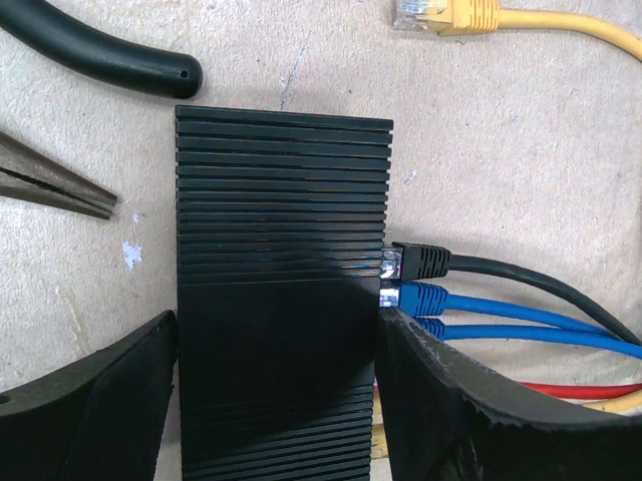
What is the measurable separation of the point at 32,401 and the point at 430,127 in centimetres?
15.4

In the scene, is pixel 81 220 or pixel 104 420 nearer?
pixel 104 420

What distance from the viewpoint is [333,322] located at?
0.455ft

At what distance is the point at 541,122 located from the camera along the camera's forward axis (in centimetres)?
19.0

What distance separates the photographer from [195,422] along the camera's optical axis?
0.433ft

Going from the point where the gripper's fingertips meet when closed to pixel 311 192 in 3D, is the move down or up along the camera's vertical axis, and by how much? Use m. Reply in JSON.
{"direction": "up", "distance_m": 0.040}

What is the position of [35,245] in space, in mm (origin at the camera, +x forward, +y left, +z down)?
(130, 89, 1)

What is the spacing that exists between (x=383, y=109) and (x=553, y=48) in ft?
0.279

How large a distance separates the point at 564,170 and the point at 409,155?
0.082 metres

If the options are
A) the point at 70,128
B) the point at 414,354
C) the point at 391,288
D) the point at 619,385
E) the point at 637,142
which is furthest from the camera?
the point at 619,385

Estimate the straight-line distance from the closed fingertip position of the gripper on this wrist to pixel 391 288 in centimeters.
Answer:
3.9

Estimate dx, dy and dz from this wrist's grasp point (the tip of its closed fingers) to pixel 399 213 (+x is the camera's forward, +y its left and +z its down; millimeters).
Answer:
(26, -44, -36)

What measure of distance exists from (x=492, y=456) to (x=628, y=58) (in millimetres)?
214

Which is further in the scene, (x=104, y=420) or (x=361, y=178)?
(x=361, y=178)

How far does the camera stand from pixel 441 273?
6.39 inches

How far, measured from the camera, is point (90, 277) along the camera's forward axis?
0.137 m

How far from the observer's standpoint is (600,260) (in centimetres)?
21.8

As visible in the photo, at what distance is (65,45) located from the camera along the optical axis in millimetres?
115

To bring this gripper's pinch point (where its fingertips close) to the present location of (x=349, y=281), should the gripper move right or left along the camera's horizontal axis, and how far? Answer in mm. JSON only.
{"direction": "right", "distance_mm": 22}

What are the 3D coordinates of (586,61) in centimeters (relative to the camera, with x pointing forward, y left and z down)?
(19.3, -11.7, -7.9)

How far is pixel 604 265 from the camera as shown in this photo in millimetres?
219

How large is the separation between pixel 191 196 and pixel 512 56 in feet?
0.475

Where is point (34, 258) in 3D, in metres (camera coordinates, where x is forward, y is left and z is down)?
(0.130, 0.089, 0.005)

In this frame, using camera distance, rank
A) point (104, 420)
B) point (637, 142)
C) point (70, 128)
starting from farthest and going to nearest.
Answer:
1. point (637, 142)
2. point (70, 128)
3. point (104, 420)

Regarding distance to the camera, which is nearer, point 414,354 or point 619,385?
point 414,354

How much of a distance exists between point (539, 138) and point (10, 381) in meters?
0.223

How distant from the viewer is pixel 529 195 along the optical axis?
19.5 cm
